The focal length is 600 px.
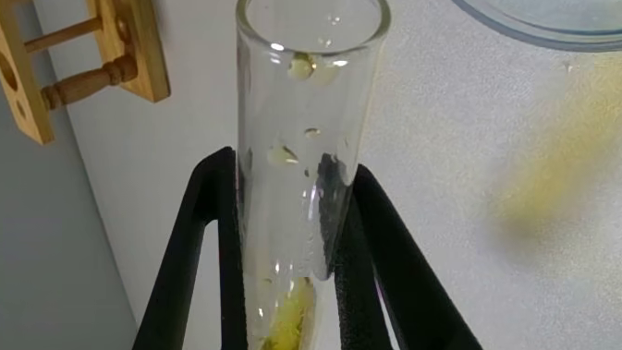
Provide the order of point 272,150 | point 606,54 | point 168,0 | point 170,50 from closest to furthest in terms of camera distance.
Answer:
point 272,150 < point 606,54 < point 168,0 < point 170,50

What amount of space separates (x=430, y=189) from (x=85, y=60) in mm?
328

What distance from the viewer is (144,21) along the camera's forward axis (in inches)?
13.24

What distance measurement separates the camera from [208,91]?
0.332 m

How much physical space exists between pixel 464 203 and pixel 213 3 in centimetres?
15.5

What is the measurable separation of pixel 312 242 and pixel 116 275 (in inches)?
24.00

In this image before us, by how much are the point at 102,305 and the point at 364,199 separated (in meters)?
0.625

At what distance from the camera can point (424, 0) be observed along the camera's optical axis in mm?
201

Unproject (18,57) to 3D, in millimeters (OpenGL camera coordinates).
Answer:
(-151, 61, -292)

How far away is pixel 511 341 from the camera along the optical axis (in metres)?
0.237

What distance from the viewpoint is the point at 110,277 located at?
66.6 centimetres

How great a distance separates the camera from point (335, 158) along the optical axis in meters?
0.104

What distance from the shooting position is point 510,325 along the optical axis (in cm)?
23.4

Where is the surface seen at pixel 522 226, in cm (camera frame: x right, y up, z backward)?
(7.0, -1.8, -21.0)

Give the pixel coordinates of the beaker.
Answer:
(572, 3)

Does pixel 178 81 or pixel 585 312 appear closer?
pixel 585 312

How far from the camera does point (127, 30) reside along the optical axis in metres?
0.352

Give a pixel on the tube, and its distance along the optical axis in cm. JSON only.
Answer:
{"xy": [305, 141], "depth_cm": 10.0}

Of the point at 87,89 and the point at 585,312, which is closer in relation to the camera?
the point at 585,312
